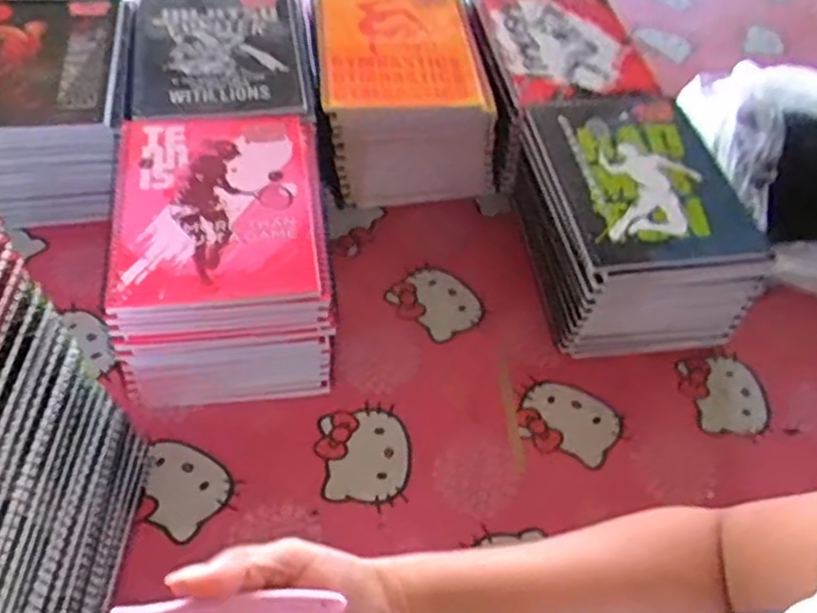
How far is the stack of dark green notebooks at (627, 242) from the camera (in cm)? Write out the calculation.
Endpoints: (643, 94), (643, 352)
Real size ≈ 23.7 cm
Apparent size = 352 - 94 = 258 px
Focal length ≈ 730 px
Distance from the camera = focal length × real size / apparent size = 730 × 23.7 / 258 = 67.1 cm
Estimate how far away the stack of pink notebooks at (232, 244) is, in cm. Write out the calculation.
Endpoints: (219, 119), (219, 402)
Real size ≈ 23.7 cm
Apparent size = 402 - 119 = 283 px
Distance from the camera = focal length × real size / apparent size = 730 × 23.7 / 283 = 61.1 cm
